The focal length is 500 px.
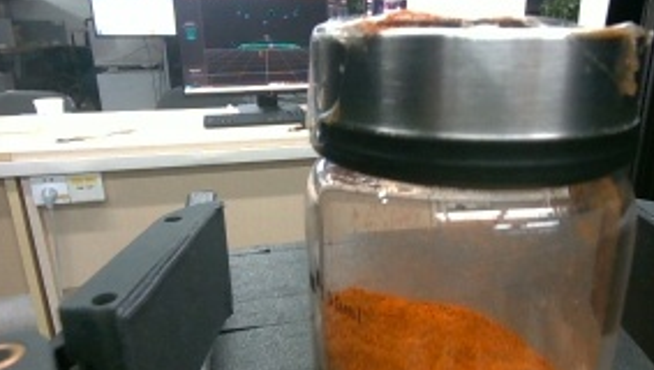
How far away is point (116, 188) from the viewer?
131.1 cm

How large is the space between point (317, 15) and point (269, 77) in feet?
0.809

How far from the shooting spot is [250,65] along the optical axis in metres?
1.590

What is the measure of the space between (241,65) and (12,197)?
70.1 cm

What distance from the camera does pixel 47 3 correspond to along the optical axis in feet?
17.279

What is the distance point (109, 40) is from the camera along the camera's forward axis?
150.41 inches

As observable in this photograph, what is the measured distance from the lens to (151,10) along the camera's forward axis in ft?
12.465

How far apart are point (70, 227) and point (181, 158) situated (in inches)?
12.66

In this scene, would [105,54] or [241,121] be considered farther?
[105,54]

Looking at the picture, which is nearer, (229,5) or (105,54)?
(229,5)

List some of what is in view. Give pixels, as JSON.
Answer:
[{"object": "jar", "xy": [474, 260]}]

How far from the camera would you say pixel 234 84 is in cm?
159.5

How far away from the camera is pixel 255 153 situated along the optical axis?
1.342 metres

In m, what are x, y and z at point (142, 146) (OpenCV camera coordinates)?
(-0.461, -0.096, 1.320)

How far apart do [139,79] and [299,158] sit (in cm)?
284.0

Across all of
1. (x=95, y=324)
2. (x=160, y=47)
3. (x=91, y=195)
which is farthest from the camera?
(x=160, y=47)

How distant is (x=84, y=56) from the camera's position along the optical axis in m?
4.763

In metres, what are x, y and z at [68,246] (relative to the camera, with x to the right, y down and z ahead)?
(-0.645, 0.154, 1.329)
